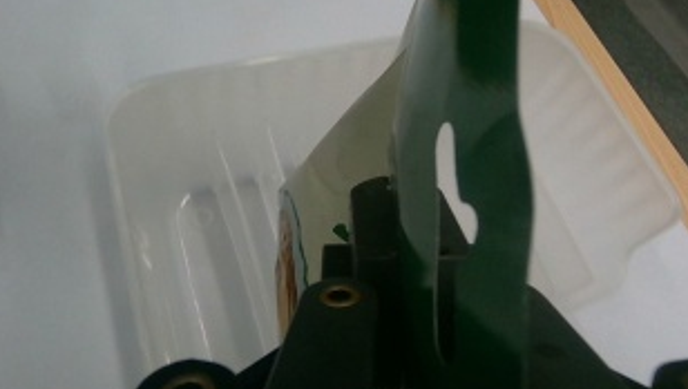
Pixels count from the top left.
Between the open bin at pixel <202, 213> and point <197, 108>, the more distant from the lens is the open bin at pixel <202, 213>.
The estimated depth of point <622, 79> from the camera is 42.0 cm.
The depth at point <132, 345> is 24.1 cm.
Along the camera's viewing axis, point <190, 162> is 25.5 cm out.
In the real scene, point <197, 108> and the open bin at pixel <202, 213> are separated by 7.3 cm, point to point.
